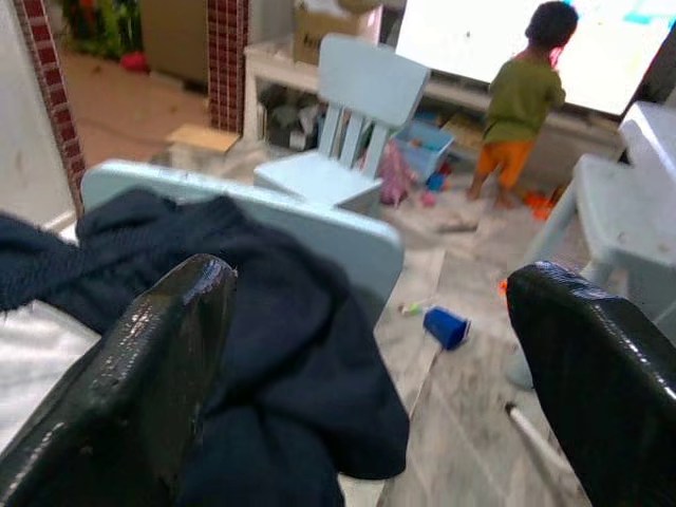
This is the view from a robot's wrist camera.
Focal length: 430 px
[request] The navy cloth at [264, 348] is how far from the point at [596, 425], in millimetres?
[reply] 215 mm
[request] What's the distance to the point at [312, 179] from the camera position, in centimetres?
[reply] 122.0 cm
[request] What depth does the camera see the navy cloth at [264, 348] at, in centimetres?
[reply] 26.5 cm
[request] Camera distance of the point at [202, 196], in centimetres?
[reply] 44.7 cm
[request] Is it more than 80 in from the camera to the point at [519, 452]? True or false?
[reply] false
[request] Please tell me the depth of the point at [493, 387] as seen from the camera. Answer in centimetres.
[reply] 108.2 cm
